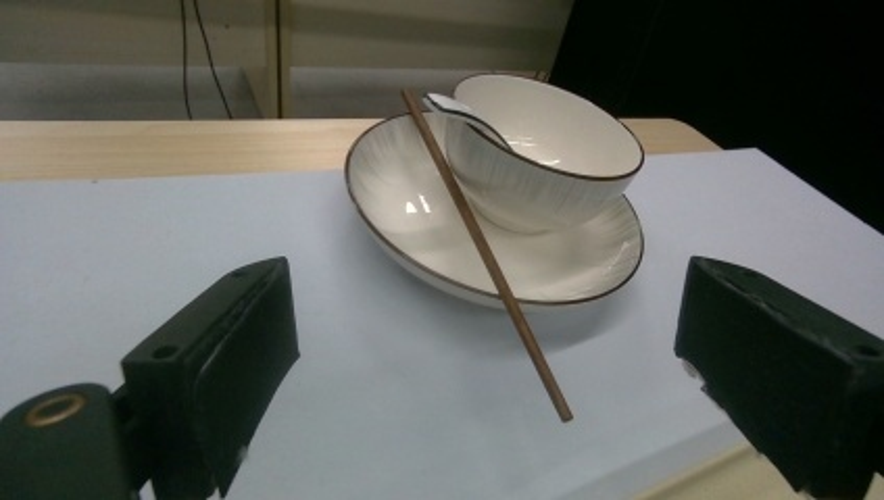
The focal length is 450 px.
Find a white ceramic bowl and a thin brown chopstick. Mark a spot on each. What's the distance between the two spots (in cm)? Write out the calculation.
White ceramic bowl: pixel (545, 184), depth ≈ 22.2 cm
Thin brown chopstick: pixel (476, 234), depth ≈ 22.6 cm
Offset in the image plane ≈ 4.1 cm
Depth offset = 22.6 − 22.2 = 0.4 cm
Distance = √(offset in the image plane² + depth offset²) = √(4.1² + 0.4²) = 4.1 cm
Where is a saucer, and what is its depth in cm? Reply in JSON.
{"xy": [570, 265], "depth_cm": 26.9}
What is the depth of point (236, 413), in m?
0.070
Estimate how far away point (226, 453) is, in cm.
6.7
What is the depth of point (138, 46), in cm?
115.3
